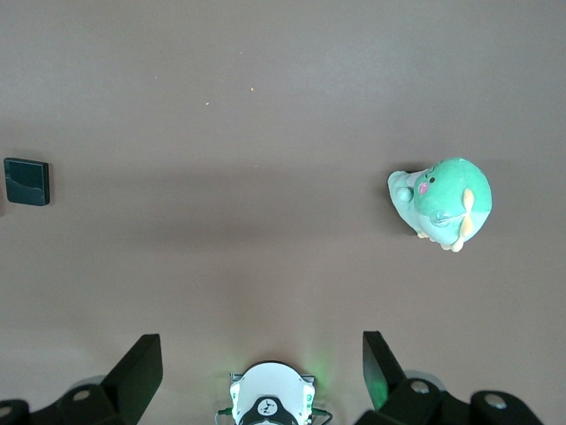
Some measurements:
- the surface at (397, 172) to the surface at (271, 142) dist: 232 millimeters.
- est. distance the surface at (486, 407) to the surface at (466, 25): 628 millimeters.
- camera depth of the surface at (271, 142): 614 millimeters.
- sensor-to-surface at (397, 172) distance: 611 millimeters.
